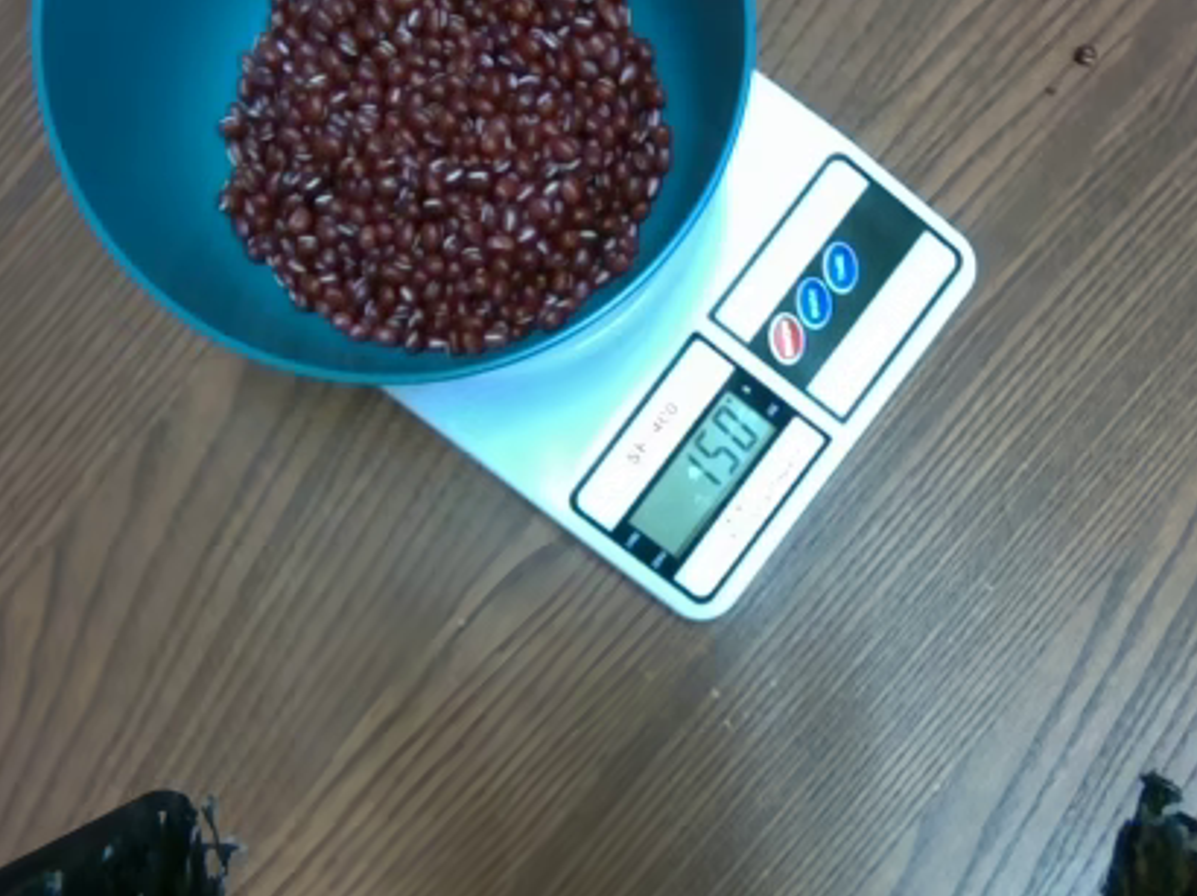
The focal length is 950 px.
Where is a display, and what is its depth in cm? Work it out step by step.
Pixel: (716, 456)
Opposite edges: (653, 541), (753, 408)
Size in the image = sqrt((753 - 653)**2 + (541 - 408)**2) = 166 px
Real size ~ 5.3 cm
Depth = focal length * real size / size in the image = 950 * 5.3 / 166 = 30.3 cm
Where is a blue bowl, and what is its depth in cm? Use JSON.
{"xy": [138, 45], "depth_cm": 24.5}
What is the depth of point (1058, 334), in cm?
32.1
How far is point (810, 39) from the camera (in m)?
0.323
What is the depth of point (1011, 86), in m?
0.323
